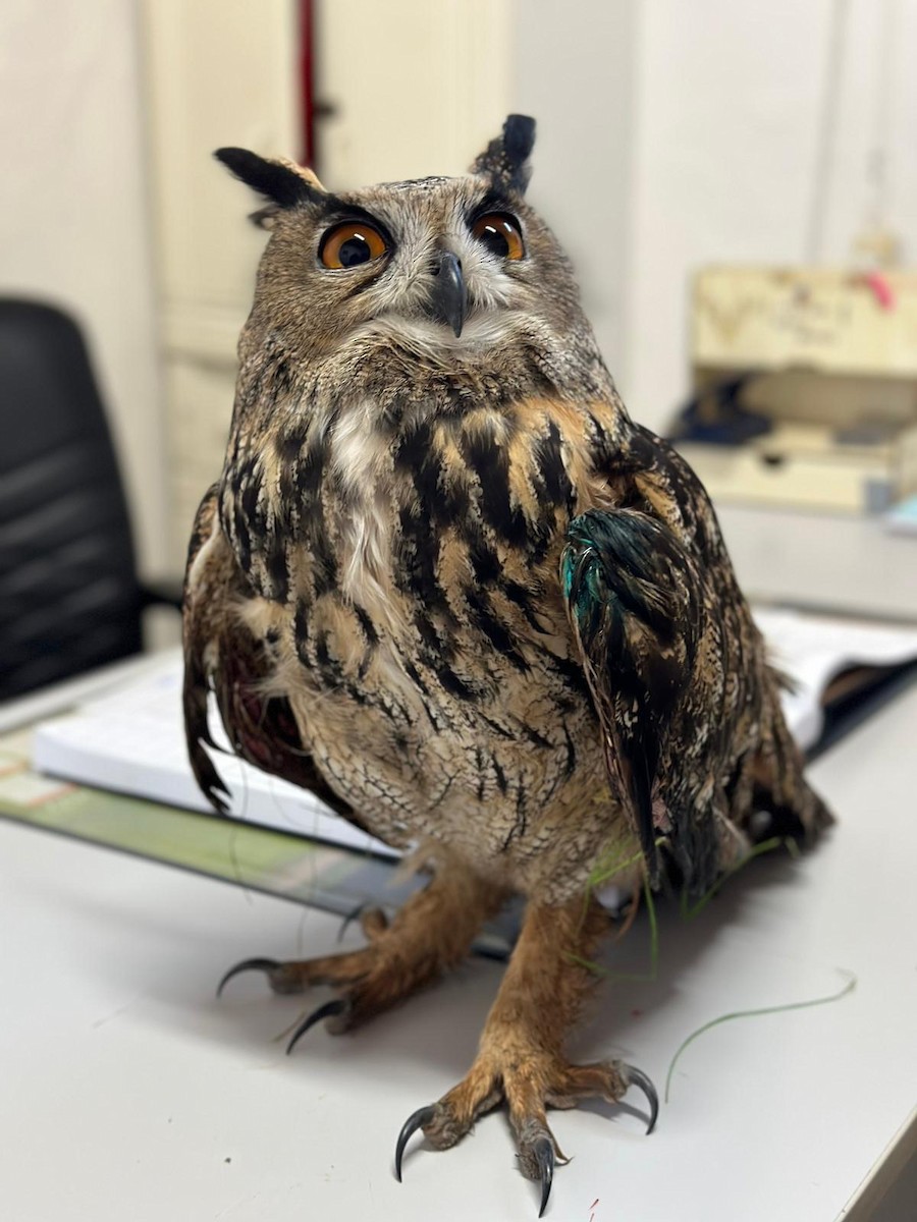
Of the spot at pixel x=435, y=933 and the spot at pixel x=488, y=673, the more distant from the viewpoint is the spot at pixel x=435, y=933.
Measured point to point, the green blade of grass @ x=756, y=1014 and the owl @ x=470, y=613 are 29.8 cm apart.
The camera depth at the owl is 95.3 cm.
